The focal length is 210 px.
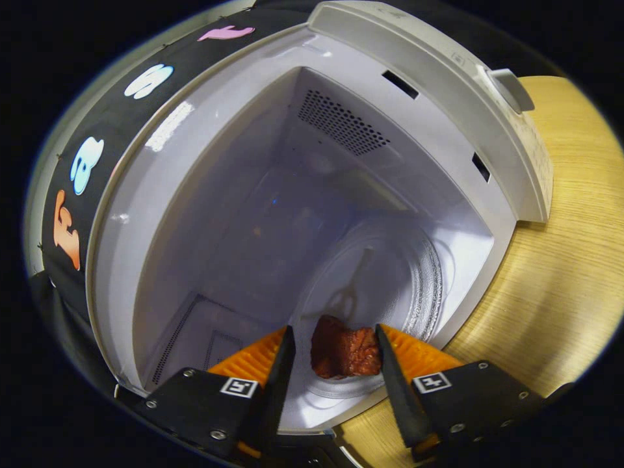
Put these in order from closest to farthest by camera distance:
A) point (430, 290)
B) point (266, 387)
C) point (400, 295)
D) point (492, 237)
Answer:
1. point (266, 387)
2. point (492, 237)
3. point (430, 290)
4. point (400, 295)

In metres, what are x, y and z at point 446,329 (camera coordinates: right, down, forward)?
(0.108, 0.088, 0.130)

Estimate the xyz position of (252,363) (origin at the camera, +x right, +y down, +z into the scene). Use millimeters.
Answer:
(-31, 73, 84)

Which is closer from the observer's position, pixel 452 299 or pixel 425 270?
pixel 452 299

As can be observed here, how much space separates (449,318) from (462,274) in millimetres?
43

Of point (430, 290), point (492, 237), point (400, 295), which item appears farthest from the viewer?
point (400, 295)

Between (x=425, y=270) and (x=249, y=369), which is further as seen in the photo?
(x=425, y=270)

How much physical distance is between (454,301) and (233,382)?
0.16 meters

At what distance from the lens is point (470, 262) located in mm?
137

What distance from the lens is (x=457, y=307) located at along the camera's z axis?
0.13m

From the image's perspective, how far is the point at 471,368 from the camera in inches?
2.07

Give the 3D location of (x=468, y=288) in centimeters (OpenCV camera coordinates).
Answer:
(12.1, 4.8, 12.8)

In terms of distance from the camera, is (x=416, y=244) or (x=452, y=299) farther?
(x=416, y=244)

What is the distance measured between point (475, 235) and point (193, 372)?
22.1cm

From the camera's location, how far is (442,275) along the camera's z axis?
157 millimetres

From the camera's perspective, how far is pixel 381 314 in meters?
0.20

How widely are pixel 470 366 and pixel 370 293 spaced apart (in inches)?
6.63

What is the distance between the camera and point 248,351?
95 millimetres

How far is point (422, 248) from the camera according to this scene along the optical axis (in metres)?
0.19

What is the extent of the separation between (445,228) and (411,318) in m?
0.10

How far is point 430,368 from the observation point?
69mm

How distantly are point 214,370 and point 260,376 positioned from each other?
0.077 feet

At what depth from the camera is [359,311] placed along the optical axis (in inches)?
8.69
